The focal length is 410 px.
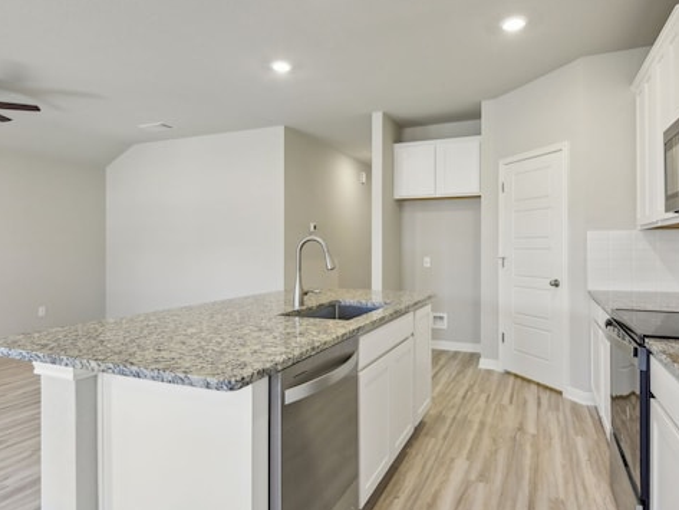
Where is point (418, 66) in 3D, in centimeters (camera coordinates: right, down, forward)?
(65, -155, 337)

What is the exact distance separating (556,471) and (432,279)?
2.92 m

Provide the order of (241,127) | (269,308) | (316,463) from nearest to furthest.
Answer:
(316,463) → (269,308) → (241,127)

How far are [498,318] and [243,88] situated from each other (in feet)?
10.8

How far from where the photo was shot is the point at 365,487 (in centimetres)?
183

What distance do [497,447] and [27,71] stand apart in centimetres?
459

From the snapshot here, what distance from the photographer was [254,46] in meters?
3.10

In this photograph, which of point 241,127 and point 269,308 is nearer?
point 269,308

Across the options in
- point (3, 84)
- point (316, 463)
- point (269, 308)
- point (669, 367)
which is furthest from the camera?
point (3, 84)

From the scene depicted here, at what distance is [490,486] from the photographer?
83.4 inches

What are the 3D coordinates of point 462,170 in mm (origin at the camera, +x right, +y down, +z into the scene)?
(1344, -920, 4439)

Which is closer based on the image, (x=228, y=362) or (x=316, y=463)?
(x=228, y=362)

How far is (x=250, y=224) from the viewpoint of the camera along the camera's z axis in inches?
210

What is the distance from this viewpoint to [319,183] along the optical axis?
232 inches

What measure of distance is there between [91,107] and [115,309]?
10.3 ft

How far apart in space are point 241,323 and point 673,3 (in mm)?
3116

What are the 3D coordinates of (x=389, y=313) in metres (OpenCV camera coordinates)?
(0.26, 0.29, 2.08)

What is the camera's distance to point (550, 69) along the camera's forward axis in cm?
337

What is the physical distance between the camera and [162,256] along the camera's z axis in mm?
5969

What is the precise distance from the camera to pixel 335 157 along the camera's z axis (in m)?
6.34

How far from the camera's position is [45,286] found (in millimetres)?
5742

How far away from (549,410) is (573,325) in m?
0.69

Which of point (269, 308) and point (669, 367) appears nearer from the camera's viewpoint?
point (669, 367)
